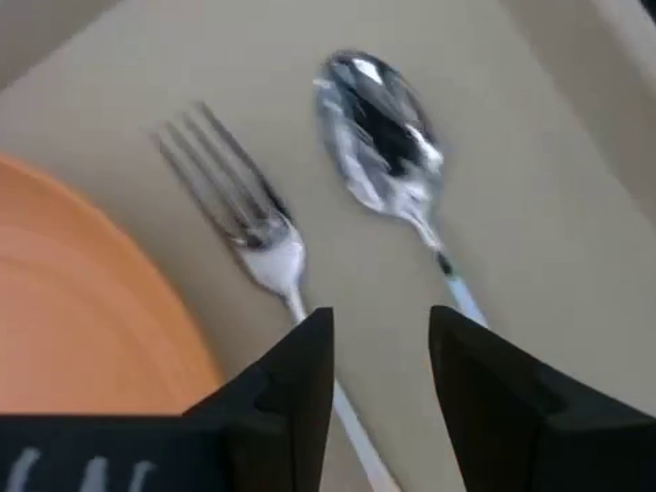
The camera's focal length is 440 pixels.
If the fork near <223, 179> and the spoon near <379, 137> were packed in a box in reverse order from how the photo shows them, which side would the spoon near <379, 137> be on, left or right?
Left

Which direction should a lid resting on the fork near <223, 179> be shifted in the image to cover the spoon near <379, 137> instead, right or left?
Right

